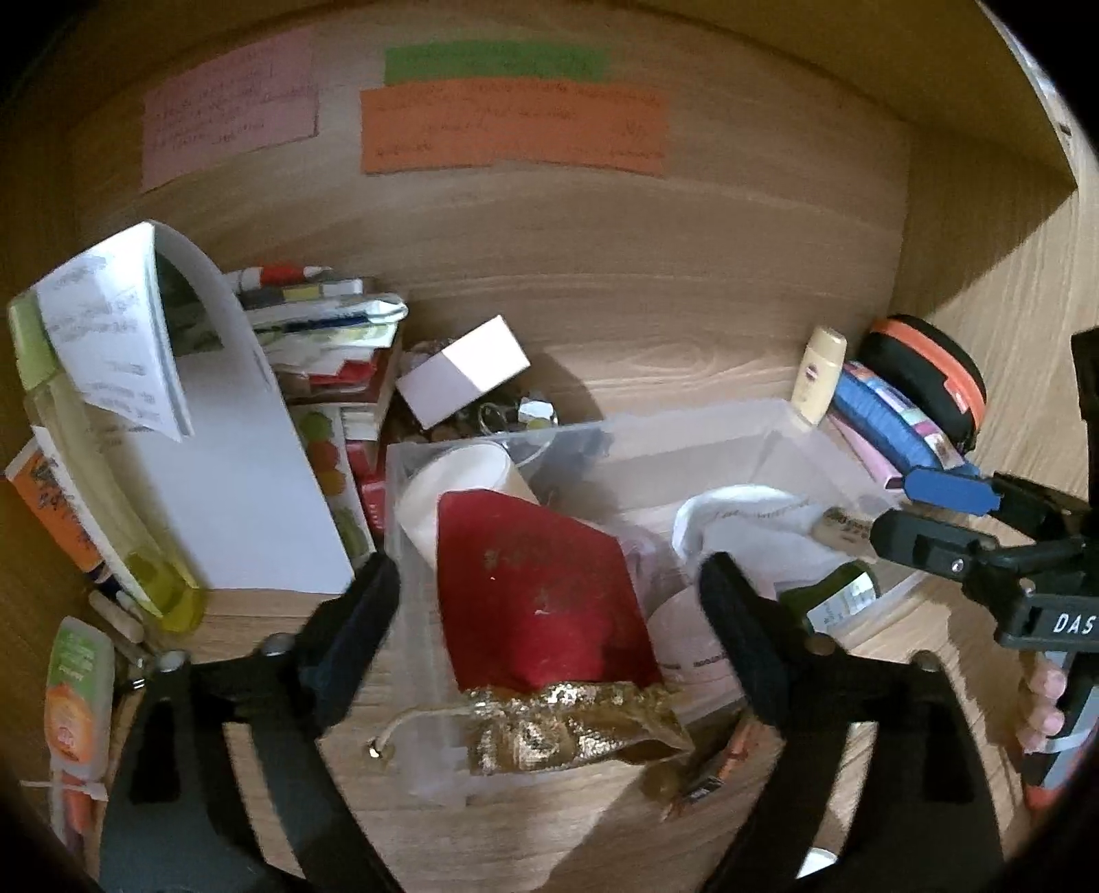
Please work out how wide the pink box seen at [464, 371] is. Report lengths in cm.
The real-world width of the pink box seen at [464, 371] is close to 3.5 cm.
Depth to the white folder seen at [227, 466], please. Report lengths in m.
The white folder seen at [227, 466] sits 0.159 m from the camera.
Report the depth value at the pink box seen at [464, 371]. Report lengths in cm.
The distance from the camera to the pink box seen at [464, 371] is 22.9 cm.
